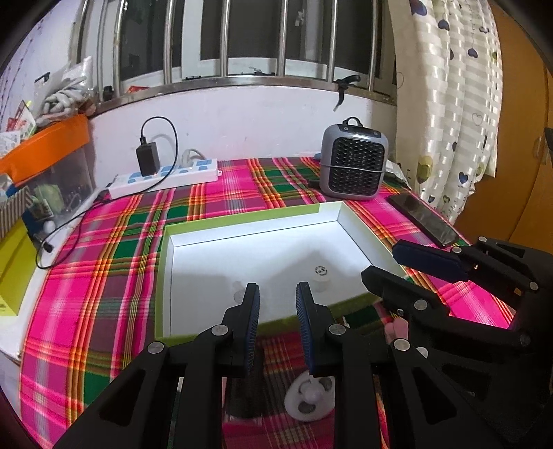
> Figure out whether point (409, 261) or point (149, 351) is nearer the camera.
point (149, 351)
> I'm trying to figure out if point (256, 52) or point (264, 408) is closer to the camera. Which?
point (264, 408)
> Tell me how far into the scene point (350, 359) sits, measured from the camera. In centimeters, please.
6.0
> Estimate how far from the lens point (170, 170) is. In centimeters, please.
37.9
